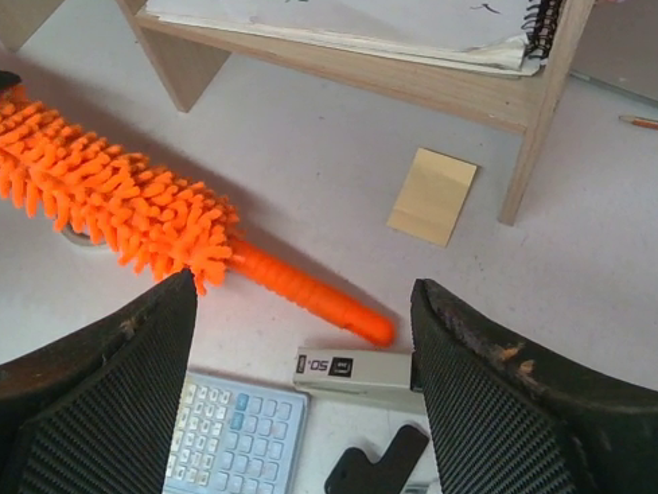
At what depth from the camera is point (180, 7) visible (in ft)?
1.276

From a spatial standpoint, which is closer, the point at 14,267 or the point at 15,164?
the point at 15,164

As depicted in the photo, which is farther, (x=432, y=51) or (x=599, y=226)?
(x=599, y=226)

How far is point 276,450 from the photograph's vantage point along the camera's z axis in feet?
1.187

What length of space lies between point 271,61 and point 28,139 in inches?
7.30

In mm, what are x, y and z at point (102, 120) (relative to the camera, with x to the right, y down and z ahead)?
(-232, -129, 531)

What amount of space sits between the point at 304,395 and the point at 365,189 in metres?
0.180

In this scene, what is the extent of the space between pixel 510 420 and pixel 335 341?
0.330 m

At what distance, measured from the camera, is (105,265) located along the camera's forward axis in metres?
0.458

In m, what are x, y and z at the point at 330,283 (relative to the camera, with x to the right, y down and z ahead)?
(0.001, 0.029, 0.426)

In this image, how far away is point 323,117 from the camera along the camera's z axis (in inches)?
19.54

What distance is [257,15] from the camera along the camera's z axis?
0.372 metres

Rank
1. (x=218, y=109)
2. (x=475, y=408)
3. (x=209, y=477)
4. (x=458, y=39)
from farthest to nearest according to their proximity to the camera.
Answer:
(x=218, y=109), (x=209, y=477), (x=458, y=39), (x=475, y=408)

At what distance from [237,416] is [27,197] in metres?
0.221

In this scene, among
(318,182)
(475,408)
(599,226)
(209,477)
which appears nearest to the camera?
(475,408)

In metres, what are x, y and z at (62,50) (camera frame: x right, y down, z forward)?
(-0.304, -0.224, 0.585)

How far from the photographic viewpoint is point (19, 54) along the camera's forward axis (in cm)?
59.1

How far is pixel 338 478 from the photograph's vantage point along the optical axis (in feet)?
1.170

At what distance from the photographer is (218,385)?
0.386m

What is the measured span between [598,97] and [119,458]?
1.625 feet

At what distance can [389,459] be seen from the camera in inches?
14.11

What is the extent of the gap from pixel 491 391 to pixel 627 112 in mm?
461

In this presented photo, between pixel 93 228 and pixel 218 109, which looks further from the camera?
pixel 218 109
